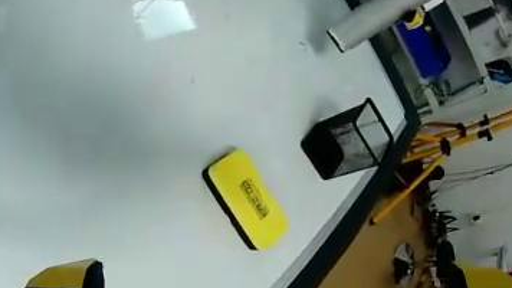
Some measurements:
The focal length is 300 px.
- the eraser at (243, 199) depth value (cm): 31.1
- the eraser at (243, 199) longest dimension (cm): 11.4
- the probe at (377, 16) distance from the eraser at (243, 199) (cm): 31.1
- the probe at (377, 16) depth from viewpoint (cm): 39.6
